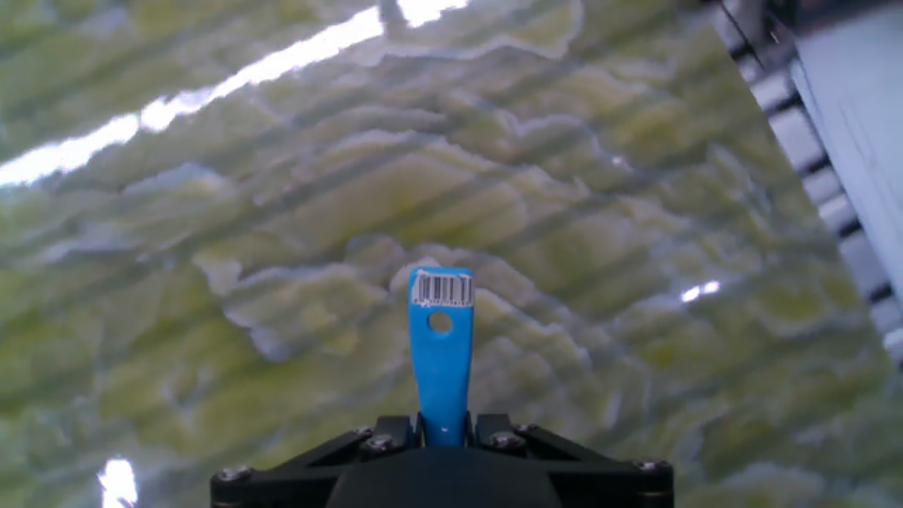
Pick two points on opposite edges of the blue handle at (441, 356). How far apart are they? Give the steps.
True size ≈ 1.4 cm
Edge pixels: (412, 356), (470, 356)
Apparent size = 470 − 412 = 58 px
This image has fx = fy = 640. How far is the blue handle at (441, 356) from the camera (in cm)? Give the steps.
Depth = focal length × true size ÷ apparent size = 640 × 1.4 ÷ 58 = 15.4 cm
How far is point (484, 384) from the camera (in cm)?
35.9
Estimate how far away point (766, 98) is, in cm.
38.1
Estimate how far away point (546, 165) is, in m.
0.375
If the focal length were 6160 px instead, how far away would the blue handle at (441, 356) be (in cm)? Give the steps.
Depth = focal length × true size ÷ apparent size = 6160 × 1.4 ÷ 58 = 148.7 cm
